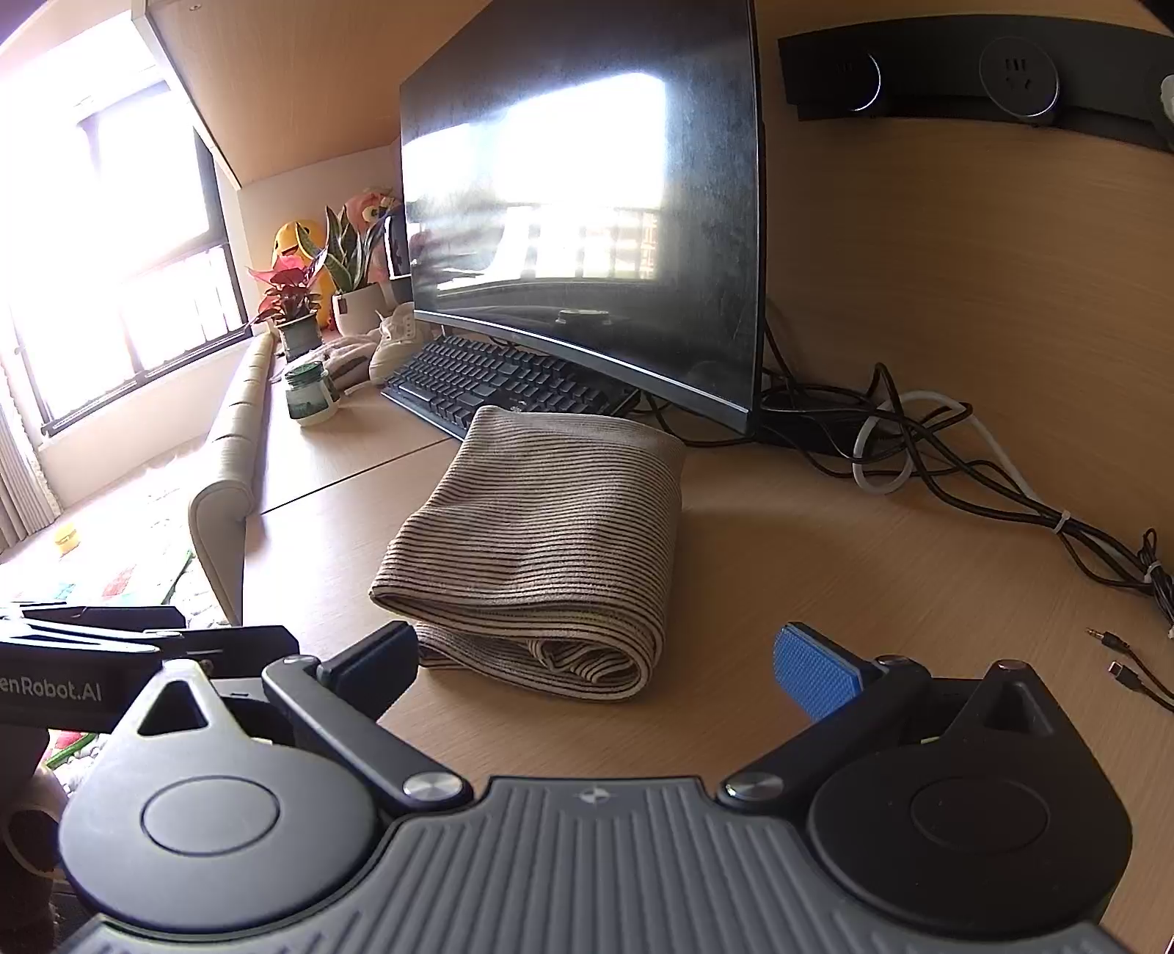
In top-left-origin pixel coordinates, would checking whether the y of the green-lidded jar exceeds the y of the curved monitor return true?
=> Yes.
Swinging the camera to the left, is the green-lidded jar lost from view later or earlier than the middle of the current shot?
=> Later.
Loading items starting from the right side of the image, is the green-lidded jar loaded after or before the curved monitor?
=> After.
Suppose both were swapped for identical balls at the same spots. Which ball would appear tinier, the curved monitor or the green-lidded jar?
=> The green-lidded jar.
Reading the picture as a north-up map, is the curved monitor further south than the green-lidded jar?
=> No.
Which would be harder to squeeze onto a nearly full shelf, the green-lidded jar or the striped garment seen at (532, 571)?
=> The striped garment.
